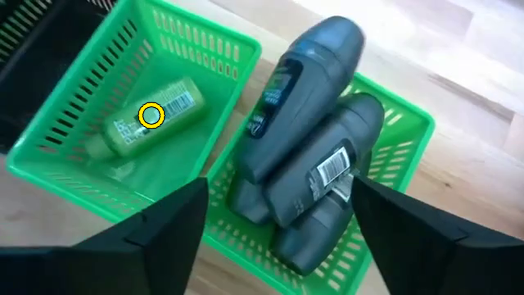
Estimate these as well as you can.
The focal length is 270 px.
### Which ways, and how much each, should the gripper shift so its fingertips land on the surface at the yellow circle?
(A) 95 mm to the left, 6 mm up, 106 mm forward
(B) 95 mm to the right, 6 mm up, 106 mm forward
A

